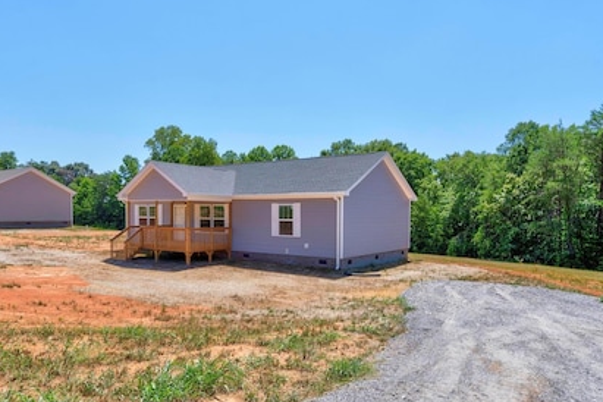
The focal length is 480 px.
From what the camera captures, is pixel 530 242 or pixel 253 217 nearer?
pixel 253 217

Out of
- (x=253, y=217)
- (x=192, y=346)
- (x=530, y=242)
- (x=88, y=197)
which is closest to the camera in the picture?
(x=192, y=346)

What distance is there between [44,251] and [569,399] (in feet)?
68.9

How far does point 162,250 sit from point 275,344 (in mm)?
12378

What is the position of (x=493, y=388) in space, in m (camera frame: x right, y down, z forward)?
(2.25, 2.20, 5.62)

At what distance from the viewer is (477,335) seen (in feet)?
26.9

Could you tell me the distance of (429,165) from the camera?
45.9 m

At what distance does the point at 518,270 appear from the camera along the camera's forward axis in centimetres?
1982

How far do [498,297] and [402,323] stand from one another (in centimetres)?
427

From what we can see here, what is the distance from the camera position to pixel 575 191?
29.2 m

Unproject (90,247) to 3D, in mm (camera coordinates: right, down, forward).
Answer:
(-10526, 2324, 23381)

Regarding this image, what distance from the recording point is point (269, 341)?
736cm

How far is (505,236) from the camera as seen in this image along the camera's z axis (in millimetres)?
31800

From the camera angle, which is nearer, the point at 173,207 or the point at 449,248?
the point at 173,207

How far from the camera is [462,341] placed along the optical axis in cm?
781

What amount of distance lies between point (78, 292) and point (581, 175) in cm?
2845

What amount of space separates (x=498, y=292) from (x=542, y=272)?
8293 millimetres

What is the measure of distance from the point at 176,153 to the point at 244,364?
44581mm

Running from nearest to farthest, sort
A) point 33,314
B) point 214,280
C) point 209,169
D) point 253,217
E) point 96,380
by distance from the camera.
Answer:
point 96,380, point 33,314, point 214,280, point 253,217, point 209,169

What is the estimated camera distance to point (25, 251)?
66.8 ft

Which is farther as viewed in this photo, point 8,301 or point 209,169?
point 209,169

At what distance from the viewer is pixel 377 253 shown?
63.2ft

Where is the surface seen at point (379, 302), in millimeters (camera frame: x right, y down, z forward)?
(1793, 2386, 11134)
